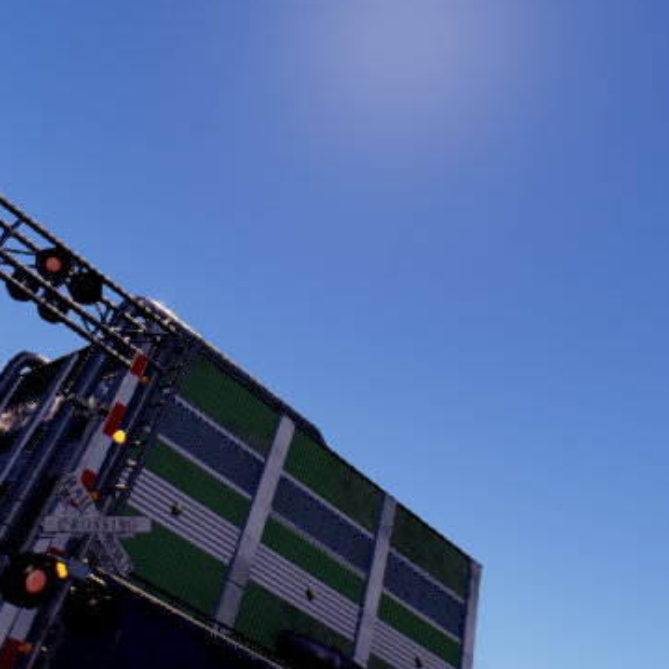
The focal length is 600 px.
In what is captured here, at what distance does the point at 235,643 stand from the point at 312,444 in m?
12.1

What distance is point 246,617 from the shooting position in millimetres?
26060

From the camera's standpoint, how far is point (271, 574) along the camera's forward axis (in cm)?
2739

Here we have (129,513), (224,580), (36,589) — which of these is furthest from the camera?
(224,580)

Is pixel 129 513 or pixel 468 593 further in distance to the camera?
pixel 468 593

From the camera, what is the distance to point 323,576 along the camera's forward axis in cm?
2962

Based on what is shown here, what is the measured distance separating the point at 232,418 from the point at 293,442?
3.86 meters

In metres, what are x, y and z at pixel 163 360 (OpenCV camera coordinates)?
(-3.82, 0.56, 12.90)

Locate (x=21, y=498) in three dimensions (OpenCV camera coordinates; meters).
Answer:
(-11.09, 5.74, 20.68)

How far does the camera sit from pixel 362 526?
32.3 m

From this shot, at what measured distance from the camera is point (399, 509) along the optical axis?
3470 cm

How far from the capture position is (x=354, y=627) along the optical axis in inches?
1199

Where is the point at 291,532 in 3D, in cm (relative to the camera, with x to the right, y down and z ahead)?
(-221, 877, 2872)

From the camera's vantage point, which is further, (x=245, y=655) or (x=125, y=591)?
(x=245, y=655)

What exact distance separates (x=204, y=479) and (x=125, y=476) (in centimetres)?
368

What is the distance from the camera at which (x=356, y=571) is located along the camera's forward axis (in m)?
31.3

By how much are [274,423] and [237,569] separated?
6.41m

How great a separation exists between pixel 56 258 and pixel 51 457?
1326cm

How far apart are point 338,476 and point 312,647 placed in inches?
300

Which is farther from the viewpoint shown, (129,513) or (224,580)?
(224,580)

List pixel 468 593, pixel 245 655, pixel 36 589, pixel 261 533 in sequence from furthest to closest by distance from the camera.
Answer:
pixel 468 593 → pixel 261 533 → pixel 245 655 → pixel 36 589

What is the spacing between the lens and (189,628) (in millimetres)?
18332

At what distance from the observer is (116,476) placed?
1247cm
